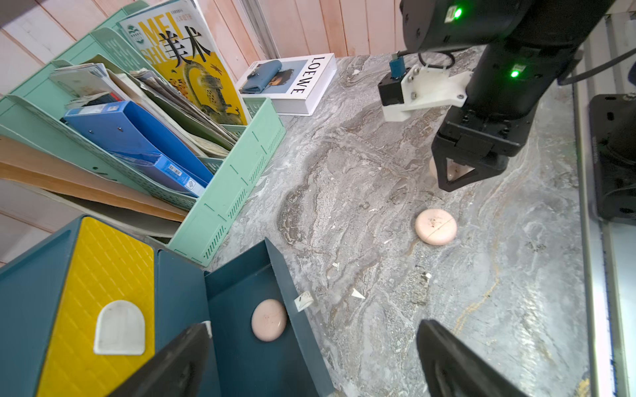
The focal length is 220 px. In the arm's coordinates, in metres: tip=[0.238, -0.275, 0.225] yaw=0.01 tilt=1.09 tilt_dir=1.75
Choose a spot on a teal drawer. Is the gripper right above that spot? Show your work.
Teal drawer: pixel (282, 275)
Spot straight below the gripper: (370, 350)
Error right in the image: about -0.099 m
Error up in the image: about 0.081 m
Image right, in the arm's axes = (cos(yaw), sin(yaw)) = (cos(0.01), sin(0.01)) = (1.000, 0.010)
Image up, in the arm's axes = (-sin(yaw), cos(yaw)) = (-0.010, 1.000)
Move = error right * image right + error up * image up = -0.099 * (1.000, 0.010) + 0.081 * (-0.010, 1.000) = (-0.100, 0.080) m
New position = tip + move = (0.238, -0.275) + (-0.100, 0.080) = (0.138, -0.195) m
Length of the move = sqrt((-0.100)^2 + 0.080^2) = 0.128 m
Lined up (within 0.02 m)? 0.128 >= 0.02, so no
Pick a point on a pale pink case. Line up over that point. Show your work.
Pale pink case: pixel (454, 170)
Spot straight below the gripper: (370, 350)
Error right in the image: about 0.130 m
Error up in the image: about 0.163 m
Image right, in the arm's axes = (cos(yaw), sin(yaw)) = (cos(0.01), sin(0.01)) = (1.000, 0.010)
Image up, in the arm's axes = (-sin(yaw), cos(yaw)) = (-0.010, 1.000)
Move = error right * image right + error up * image up = 0.130 * (1.000, 0.010) + 0.163 * (-0.010, 1.000) = (0.128, 0.164) m
New position = tip + move = (0.238, -0.275) + (0.128, 0.164) = (0.366, -0.111) m
Length of the move = sqrt(0.128^2 + 0.164^2) = 0.208 m
Lined up before the move (within 0.02 m)? 0.208 >= 0.02, so no
